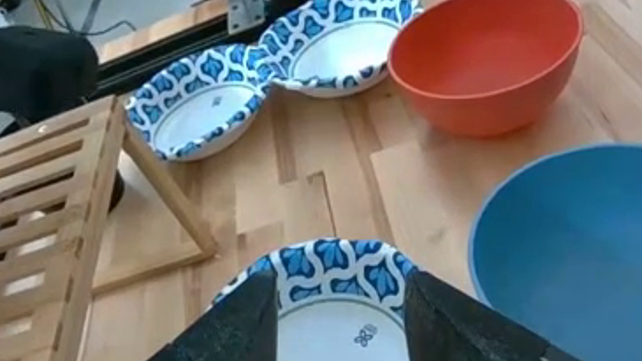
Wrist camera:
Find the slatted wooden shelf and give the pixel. (21, 226)
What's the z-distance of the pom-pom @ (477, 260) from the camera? Not in this picture.
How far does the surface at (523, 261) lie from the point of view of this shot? 14.3 inches.
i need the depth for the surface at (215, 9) 33.2 inches.
